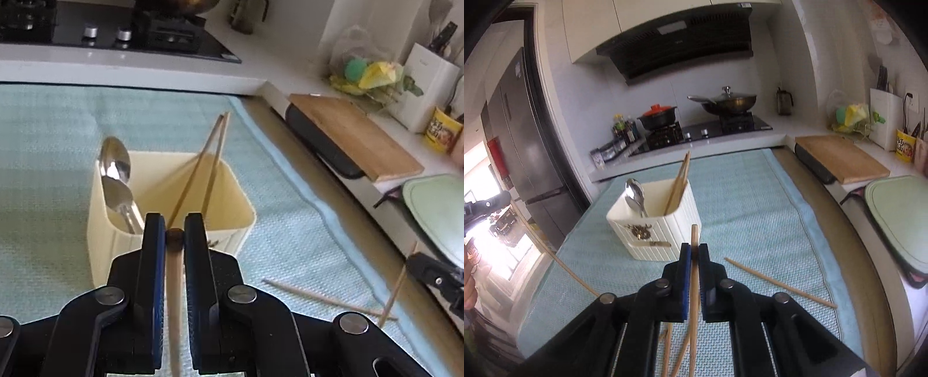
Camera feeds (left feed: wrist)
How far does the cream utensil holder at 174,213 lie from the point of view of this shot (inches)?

17.1 in

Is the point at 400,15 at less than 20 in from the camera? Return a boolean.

False

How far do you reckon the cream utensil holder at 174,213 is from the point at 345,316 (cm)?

36.9 cm

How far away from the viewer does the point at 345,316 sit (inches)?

3.1 in

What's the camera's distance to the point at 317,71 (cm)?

111.6 cm

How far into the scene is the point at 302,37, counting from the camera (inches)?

43.9 in

